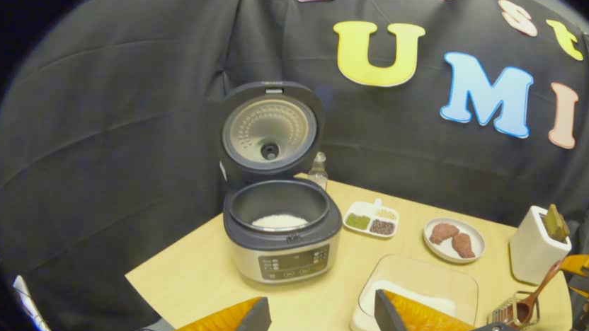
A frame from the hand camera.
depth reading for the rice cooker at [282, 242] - 14.9 in
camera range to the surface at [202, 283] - 17.1 in
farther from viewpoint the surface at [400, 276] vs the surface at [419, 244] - the surface at [419, 244]
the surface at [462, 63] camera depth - 23.5 in
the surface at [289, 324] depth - 13.3 in
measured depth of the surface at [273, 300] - 15.8 in
